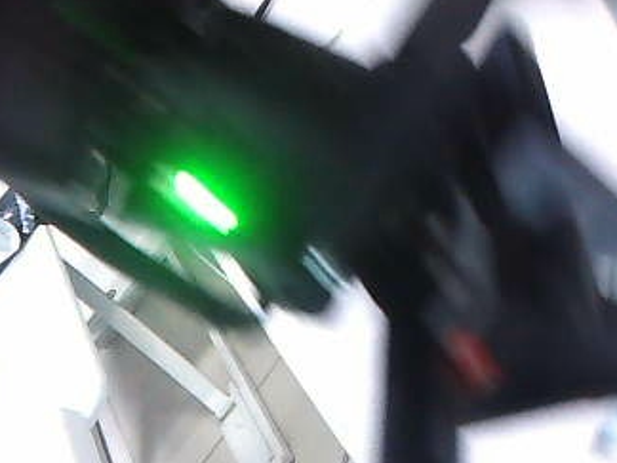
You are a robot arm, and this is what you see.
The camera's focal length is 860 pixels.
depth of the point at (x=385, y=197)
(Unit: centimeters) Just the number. 17
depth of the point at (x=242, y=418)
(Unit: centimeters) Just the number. 162
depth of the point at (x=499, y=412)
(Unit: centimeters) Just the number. 17
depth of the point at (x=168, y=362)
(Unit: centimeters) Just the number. 169
